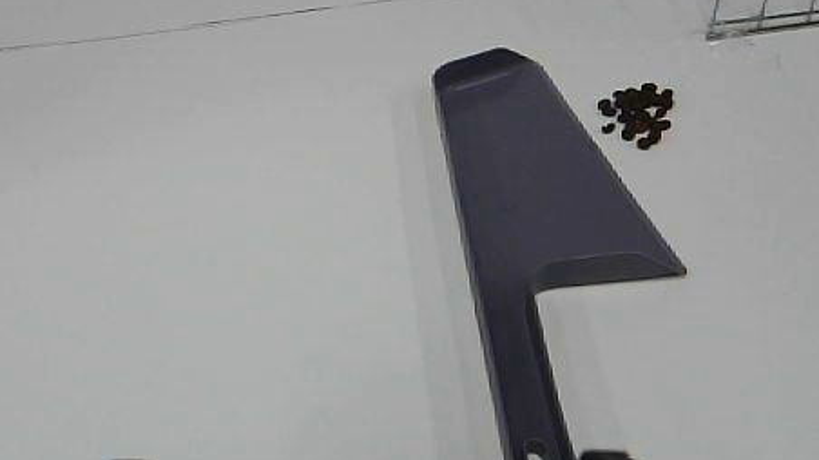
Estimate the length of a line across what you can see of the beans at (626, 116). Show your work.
True size ≈ 3.8 cm
Edge pixels: (604, 116), (665, 116)
Apparent size = 665 - 604 = 61 px
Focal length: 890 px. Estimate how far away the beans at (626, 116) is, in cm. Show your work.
Depth = focal length · true size / apparent size = 890 · 3.8 / 61 = 55.4 cm
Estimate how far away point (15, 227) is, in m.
0.540
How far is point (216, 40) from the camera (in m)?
0.661
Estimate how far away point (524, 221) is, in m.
0.508
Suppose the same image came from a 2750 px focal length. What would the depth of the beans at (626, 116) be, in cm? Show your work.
Depth = focal length · true size / apparent size = 2750 · 3.8 / 61 = 171.3 cm
